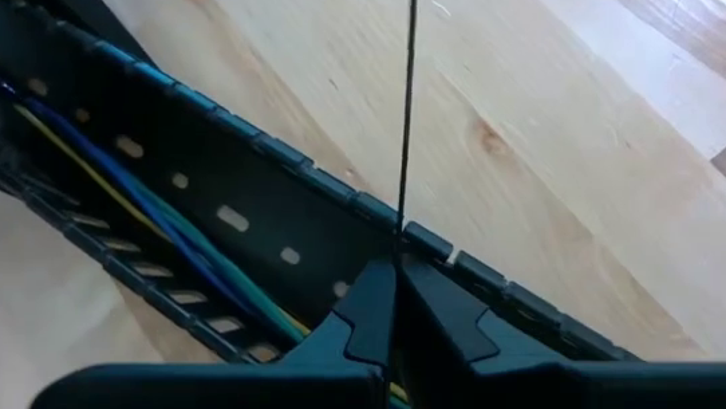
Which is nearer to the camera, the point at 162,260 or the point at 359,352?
the point at 359,352

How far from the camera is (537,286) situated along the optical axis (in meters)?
0.141

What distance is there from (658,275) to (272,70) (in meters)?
0.151

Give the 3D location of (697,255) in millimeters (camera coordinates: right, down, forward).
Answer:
(108, 16, 138)

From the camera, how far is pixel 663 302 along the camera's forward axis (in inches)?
5.38

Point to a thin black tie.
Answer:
[409, 98]

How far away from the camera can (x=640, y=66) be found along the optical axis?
15.1 centimetres

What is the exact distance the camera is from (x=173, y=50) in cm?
17.0

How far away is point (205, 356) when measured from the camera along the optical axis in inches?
5.78

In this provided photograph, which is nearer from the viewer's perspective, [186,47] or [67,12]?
[67,12]

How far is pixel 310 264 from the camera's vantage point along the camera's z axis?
0.459 ft

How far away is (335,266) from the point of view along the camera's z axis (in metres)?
0.138

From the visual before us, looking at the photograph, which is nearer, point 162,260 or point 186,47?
point 162,260

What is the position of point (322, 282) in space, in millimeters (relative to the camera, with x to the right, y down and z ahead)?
(-13, 25, 139)

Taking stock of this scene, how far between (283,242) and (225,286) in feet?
0.076

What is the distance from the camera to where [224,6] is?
0.563ft

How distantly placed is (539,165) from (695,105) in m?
0.057
